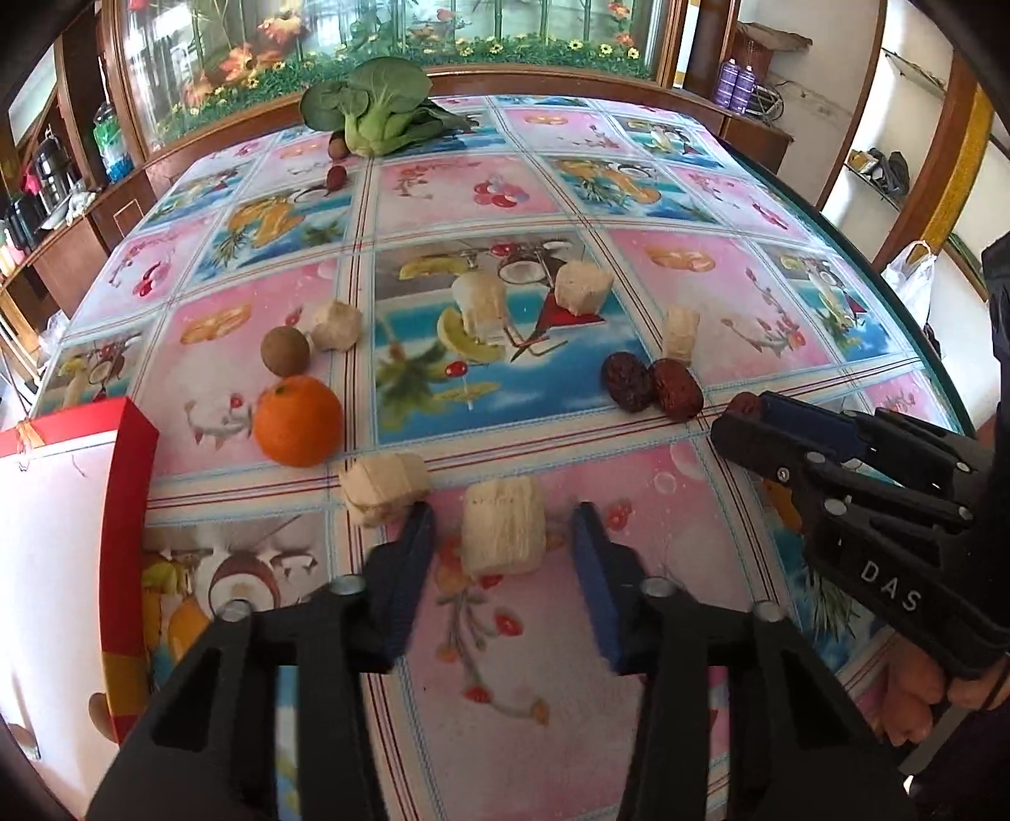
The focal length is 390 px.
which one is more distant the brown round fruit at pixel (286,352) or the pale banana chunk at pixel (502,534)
the brown round fruit
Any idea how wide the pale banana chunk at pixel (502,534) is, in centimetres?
2.5 centimetres
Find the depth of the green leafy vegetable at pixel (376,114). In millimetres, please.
259 millimetres
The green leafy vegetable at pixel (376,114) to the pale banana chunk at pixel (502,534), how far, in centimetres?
36.1 centimetres
